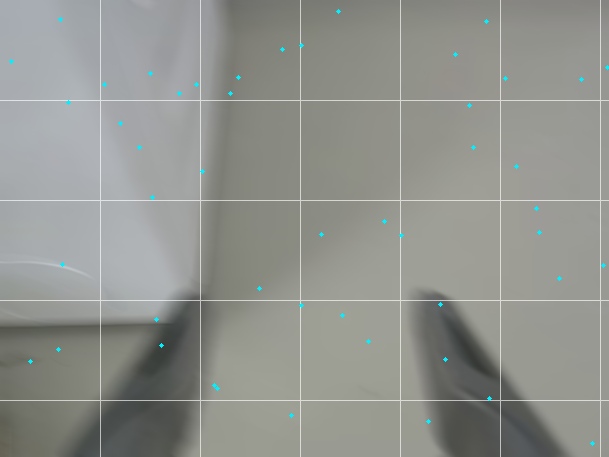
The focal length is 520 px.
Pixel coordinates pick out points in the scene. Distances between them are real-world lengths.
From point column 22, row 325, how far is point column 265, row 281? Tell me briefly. Estimated: 24.0 centimeters.
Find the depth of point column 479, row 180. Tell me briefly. Around 61.4 centimeters.
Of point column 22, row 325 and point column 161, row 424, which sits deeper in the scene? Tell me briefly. Point column 22, row 325 is further.
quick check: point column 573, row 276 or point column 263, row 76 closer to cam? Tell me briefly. Point column 573, row 276 is closer.
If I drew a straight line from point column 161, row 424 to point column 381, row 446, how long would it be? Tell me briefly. About 39.8 centimeters apart.
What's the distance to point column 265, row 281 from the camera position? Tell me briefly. Somewhere near 53.6 centimeters.
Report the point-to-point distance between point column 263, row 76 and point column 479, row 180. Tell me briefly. Around 32.5 centimeters.
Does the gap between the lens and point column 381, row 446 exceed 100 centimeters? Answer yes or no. no
